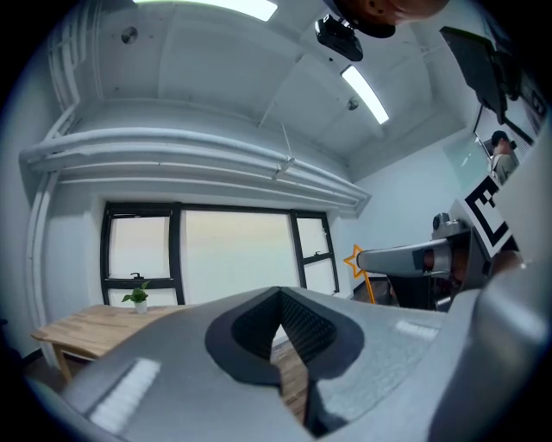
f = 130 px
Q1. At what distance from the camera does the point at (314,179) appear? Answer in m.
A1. The camera is 1.69 m from the point at (314,179).

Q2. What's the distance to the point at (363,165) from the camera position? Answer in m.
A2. Estimated at 2.62 m.

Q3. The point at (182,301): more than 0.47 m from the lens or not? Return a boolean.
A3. true

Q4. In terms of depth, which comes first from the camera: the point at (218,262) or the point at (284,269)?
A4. The point at (218,262) is closer to the camera.

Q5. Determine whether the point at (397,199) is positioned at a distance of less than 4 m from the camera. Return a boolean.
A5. true

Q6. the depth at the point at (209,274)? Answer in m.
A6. I'd say 1.31 m.

